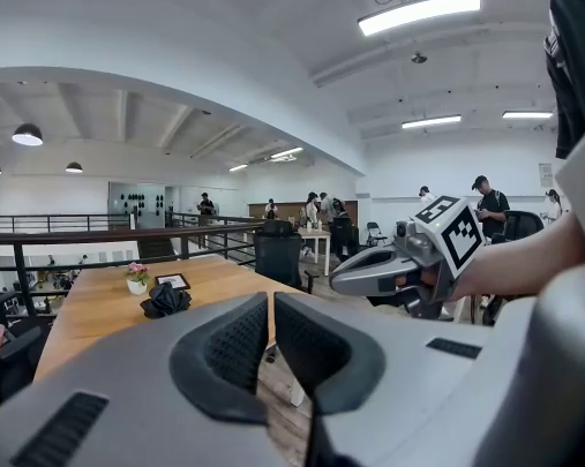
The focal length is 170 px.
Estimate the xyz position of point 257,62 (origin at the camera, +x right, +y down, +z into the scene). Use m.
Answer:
(-0.358, -2.095, 1.511)

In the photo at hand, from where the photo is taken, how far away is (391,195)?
4.31 metres

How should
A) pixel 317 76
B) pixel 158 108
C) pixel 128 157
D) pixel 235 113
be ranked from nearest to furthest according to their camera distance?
1. pixel 235 113
2. pixel 317 76
3. pixel 158 108
4. pixel 128 157

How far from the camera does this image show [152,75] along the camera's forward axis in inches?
28.84

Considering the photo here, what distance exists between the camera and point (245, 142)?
4.86 meters

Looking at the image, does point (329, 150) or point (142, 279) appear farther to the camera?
point (329, 150)

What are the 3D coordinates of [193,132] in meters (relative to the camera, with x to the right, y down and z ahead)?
(-2.828, -2.911, 3.974)

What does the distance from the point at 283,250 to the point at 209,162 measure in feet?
18.14

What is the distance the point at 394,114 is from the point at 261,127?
3.45 metres

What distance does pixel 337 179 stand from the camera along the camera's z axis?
5030 millimetres

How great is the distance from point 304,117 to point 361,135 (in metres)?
2.80

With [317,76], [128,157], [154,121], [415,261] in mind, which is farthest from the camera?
[128,157]

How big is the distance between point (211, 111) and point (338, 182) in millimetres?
4290

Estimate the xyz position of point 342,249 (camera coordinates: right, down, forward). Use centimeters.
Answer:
(80.2, 26.8, 283.4)

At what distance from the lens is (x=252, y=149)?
541.3cm

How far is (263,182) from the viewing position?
605.7 cm

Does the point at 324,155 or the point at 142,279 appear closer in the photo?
the point at 142,279

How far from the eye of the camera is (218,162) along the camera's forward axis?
5662 millimetres

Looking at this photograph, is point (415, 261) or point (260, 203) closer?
point (415, 261)

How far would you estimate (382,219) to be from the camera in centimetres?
457.8

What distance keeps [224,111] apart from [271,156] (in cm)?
377.2

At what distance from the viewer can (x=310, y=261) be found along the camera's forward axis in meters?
3.68

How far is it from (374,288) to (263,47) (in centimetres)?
285.8
